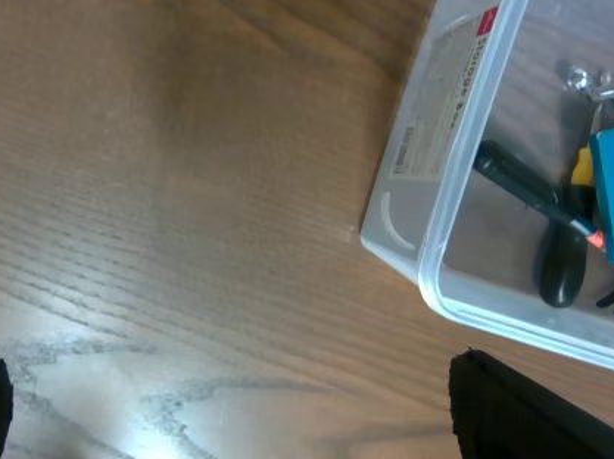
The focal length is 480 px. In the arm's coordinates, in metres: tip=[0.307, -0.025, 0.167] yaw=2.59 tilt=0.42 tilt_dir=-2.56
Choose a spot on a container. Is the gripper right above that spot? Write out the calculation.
Container: pixel (598, 6)
Going straight down, the gripper lands at: (187, 240)
Offset right in the image ≈ 0.257 m
Offset up in the image ≈ 0.144 m
Image right, in the arm's axes = (cos(yaw), sin(yaw)) = (cos(2.59), sin(2.59)) = (-0.852, 0.524)
Image up, in the arm's axes = (-sin(yaw), cos(yaw)) = (-0.524, -0.852)
Move = offset right * image right + offset up * image up = 0.257 * (-0.852, 0.524) + 0.144 * (-0.524, -0.852) = (-0.294, 0.012) m
Target = tip + move = (0.307, -0.025) + (-0.294, 0.012) = (0.013, -0.013) m
Distance to move = sqrt((-0.294)^2 + 0.012^2) = 0.294 m
Lined up (within 0.02 m)? 0.294 >= 0.02, so no
